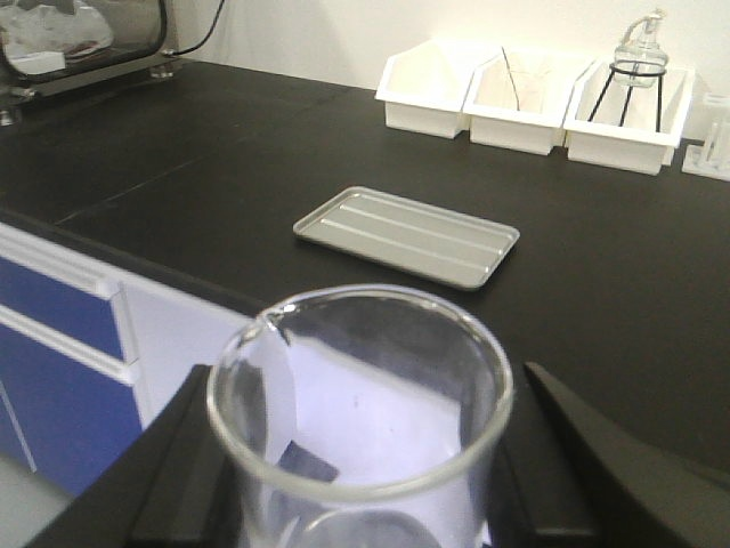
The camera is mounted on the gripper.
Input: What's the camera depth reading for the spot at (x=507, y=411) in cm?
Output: 9.9cm
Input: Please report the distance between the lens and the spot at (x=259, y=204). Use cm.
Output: 74.7cm
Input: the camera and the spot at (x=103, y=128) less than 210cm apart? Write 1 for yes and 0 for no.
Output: 1
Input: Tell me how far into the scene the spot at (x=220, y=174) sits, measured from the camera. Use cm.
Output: 83.4cm
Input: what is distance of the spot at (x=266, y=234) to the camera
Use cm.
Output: 68.0cm
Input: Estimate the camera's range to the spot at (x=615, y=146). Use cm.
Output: 84.7cm
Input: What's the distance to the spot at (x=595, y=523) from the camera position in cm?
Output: 7.8cm
